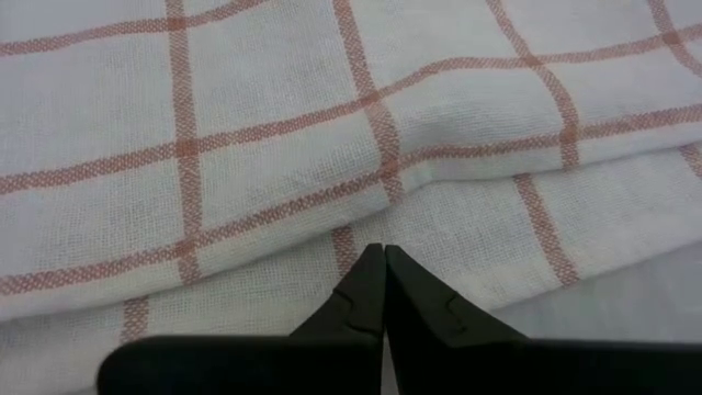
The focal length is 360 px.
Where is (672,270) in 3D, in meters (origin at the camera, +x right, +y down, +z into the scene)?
(0.113, 0.025, 0.124)

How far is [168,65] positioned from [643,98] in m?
0.182

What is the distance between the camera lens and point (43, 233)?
0.362 ft

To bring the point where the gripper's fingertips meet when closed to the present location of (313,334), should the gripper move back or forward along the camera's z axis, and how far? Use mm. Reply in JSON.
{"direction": "back", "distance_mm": 51}

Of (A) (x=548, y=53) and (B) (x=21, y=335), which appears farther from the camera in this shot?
(A) (x=548, y=53)

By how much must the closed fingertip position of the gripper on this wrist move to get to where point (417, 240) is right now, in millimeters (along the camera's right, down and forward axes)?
(12, -5, 10)

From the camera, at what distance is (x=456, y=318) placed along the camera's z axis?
64 mm

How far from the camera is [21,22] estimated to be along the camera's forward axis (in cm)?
13.8

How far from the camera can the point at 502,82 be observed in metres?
0.129

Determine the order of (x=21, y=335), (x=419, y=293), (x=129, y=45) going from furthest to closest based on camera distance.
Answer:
(x=129, y=45)
(x=21, y=335)
(x=419, y=293)

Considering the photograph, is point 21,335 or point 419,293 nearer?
point 419,293

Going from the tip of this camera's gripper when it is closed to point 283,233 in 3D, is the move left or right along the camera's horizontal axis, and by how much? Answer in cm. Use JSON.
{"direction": "left", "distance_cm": 3.2}

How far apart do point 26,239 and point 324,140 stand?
0.097 m

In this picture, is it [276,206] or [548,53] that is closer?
[276,206]

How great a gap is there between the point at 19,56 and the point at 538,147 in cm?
19.5

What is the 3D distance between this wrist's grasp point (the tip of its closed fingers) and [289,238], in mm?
31

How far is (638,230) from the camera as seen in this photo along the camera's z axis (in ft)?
0.409

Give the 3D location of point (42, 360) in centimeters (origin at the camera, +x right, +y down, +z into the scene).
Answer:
(-9.1, 4.8, 10.5)

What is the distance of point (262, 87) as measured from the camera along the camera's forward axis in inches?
5.25

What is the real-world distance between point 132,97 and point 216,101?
0.104ft

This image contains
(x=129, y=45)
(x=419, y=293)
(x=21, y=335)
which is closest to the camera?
(x=419, y=293)

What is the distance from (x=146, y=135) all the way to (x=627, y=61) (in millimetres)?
188

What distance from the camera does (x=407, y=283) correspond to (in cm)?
8.0

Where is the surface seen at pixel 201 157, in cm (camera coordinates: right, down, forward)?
(-5.1, -1.4, 12.2)

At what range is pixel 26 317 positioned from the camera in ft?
0.352

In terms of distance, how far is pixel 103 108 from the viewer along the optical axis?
0.129 meters

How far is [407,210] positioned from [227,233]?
59 mm
